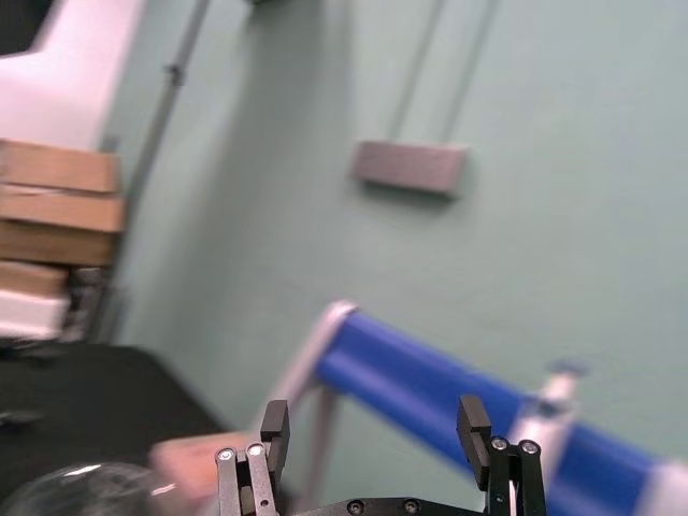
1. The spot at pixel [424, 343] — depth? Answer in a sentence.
The depth of the spot at pixel [424, 343] is 0.782 m.
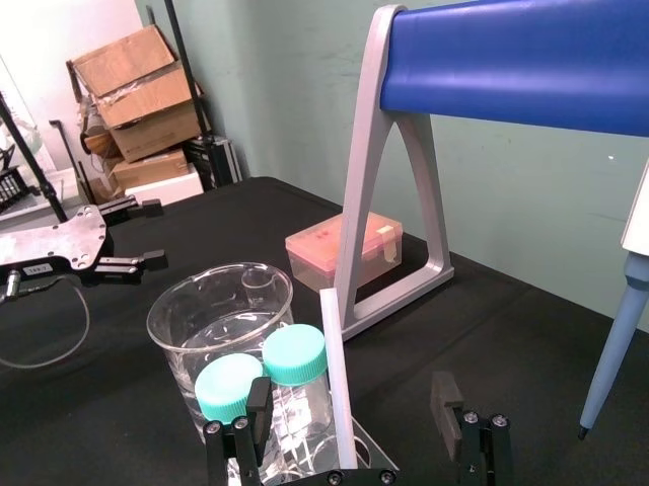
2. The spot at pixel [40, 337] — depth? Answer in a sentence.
The depth of the spot at pixel [40, 337] is 0.458 m.
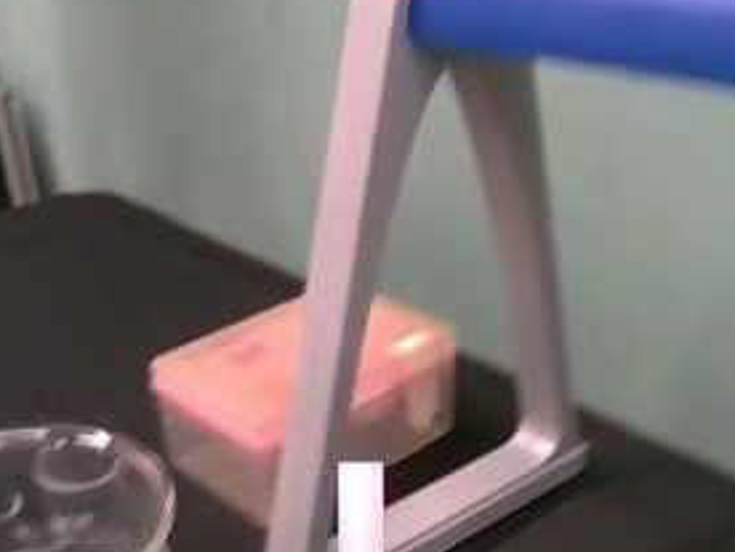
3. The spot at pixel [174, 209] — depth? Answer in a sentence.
The depth of the spot at pixel [174, 209] is 1.435 m.
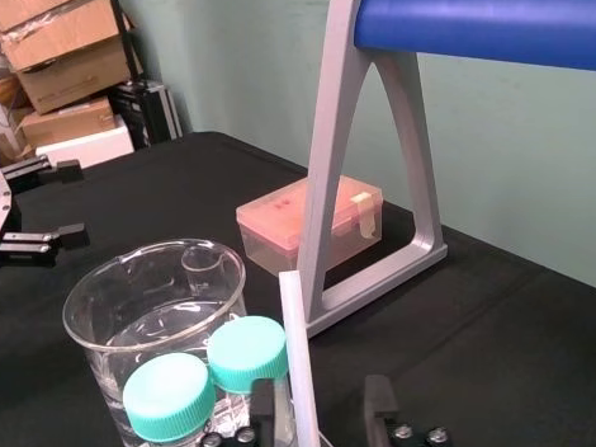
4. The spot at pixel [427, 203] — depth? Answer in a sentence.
The depth of the spot at pixel [427, 203] is 0.423 m.
